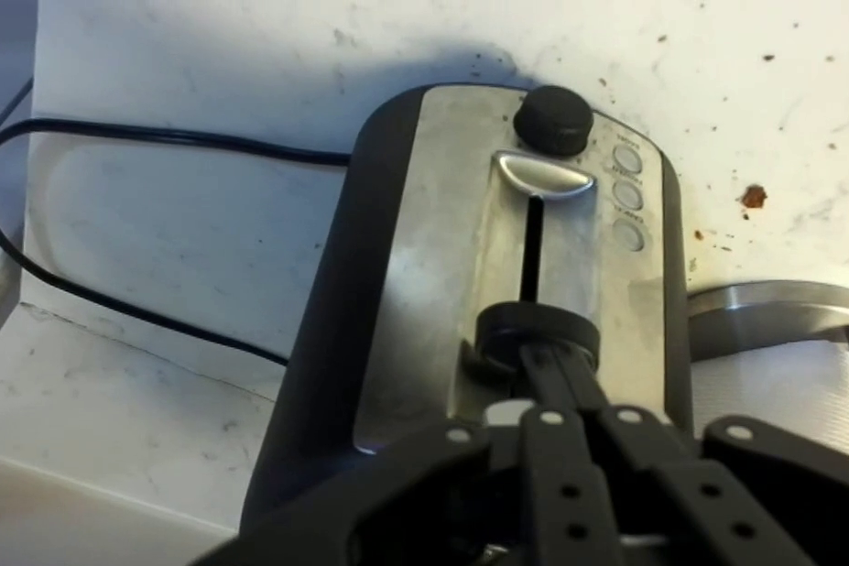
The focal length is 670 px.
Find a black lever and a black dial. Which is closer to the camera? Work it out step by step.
Black lever: at (538, 331), depth ~ 17.6 cm
Black dial: at (553, 120), depth ~ 23.4 cm
Comparison: 17.6 < 23.4
Closer to the camera: black lever
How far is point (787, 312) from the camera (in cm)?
34.2
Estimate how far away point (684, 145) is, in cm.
29.0
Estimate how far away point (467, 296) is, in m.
0.199
